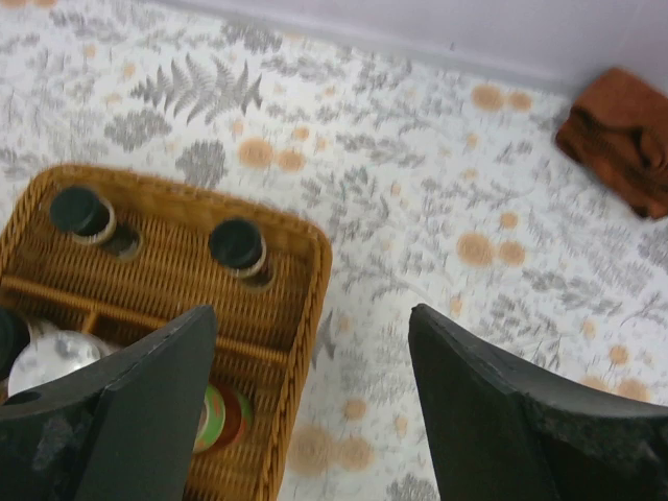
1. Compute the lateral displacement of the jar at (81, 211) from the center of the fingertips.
left by 0.181 meters
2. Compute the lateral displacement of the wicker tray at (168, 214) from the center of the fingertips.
left by 0.145 meters
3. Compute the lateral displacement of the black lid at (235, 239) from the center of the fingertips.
left by 0.059 meters
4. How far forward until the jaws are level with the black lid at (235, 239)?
about 0.151 meters
